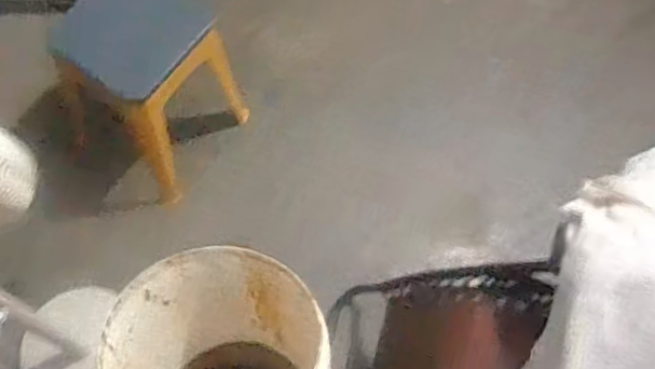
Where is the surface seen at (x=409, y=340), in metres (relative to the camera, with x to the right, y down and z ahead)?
(0.183, 0.354, 1.416)

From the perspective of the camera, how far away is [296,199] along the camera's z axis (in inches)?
79.92

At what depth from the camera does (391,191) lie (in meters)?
2.010

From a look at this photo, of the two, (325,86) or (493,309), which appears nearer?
(493,309)

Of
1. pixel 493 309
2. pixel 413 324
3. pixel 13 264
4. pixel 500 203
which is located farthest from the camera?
pixel 500 203

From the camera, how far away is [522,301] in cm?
121.6

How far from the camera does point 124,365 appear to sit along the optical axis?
2.867 ft

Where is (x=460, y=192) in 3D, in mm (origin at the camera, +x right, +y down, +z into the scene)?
(395, 29, 1940)

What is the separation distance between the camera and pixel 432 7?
208.0cm

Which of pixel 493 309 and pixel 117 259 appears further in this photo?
pixel 117 259

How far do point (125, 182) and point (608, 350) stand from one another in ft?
4.447

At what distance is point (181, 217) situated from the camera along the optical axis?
6.390ft

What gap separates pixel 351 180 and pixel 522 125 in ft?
1.739

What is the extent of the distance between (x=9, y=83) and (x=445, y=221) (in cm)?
138.7

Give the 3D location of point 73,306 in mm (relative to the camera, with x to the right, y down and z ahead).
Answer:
(-682, 328, 1607)

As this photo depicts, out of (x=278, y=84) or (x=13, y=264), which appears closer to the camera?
(x=13, y=264)

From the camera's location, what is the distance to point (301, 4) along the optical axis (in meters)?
2.117

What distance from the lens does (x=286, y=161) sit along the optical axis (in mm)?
2033

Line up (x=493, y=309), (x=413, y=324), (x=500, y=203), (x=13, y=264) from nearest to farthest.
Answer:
(x=493, y=309) < (x=413, y=324) < (x=13, y=264) < (x=500, y=203)

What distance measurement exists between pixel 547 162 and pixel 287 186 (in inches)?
30.38

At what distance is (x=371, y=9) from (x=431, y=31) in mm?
210

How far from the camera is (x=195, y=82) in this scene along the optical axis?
2.405 m

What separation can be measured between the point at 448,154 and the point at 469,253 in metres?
0.342
